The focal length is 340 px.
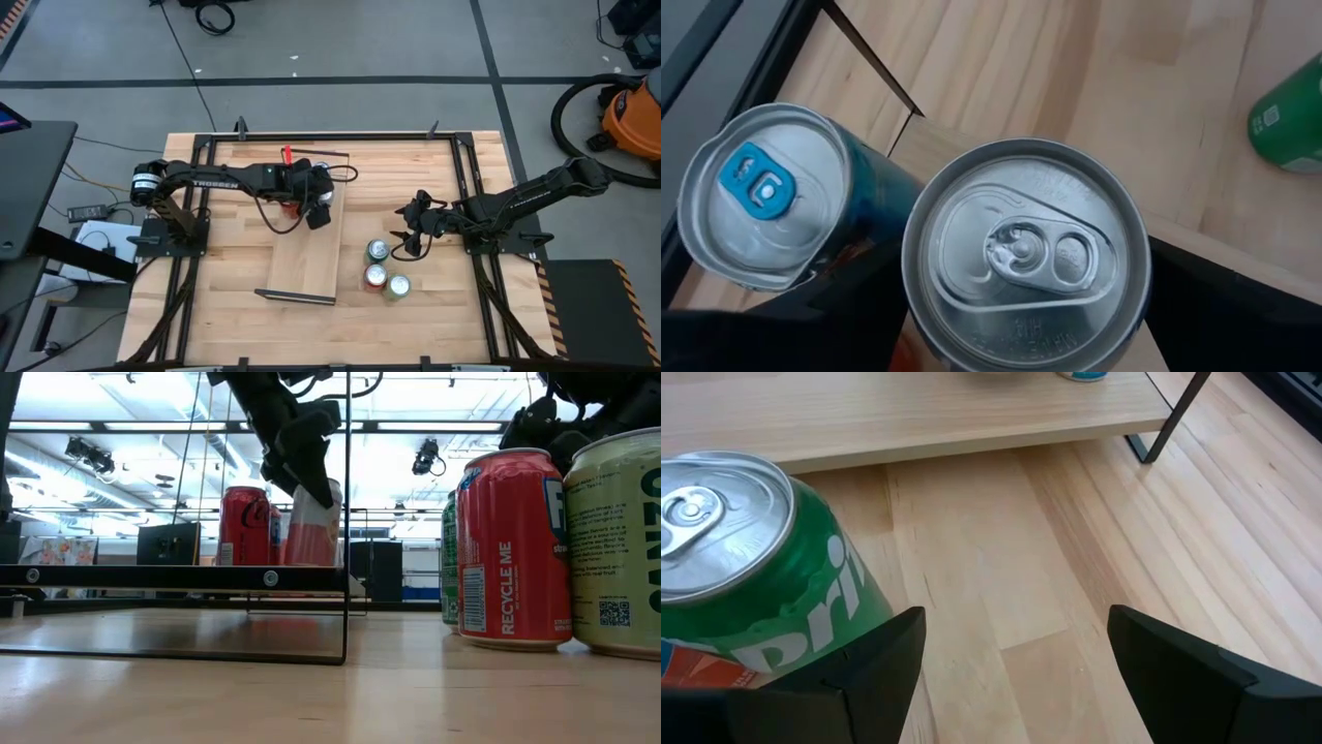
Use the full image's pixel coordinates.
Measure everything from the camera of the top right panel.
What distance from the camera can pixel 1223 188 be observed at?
9.60 inches

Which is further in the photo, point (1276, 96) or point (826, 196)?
point (1276, 96)

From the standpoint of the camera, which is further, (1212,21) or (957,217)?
(1212,21)

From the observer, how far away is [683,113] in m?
0.318

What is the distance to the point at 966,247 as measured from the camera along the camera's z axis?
0.081m

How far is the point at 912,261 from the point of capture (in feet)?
0.269

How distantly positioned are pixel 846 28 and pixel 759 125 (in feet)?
0.295

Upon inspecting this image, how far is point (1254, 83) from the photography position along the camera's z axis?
0.259m

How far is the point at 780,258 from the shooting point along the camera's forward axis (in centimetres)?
8.7

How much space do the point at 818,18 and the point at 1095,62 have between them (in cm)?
27.7

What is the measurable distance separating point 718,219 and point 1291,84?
287 mm

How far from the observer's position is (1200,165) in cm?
25.0

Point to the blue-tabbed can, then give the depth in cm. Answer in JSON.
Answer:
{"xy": [764, 195], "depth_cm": 8.7}

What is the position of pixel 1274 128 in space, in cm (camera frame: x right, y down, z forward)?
(18.3, -4.0, 21.5)

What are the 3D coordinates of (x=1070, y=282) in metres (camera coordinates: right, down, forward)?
(0.018, 0.021, 0.077)

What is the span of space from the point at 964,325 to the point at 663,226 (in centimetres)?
34.5

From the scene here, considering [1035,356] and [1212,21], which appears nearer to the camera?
[1035,356]

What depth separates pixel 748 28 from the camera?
32.7cm
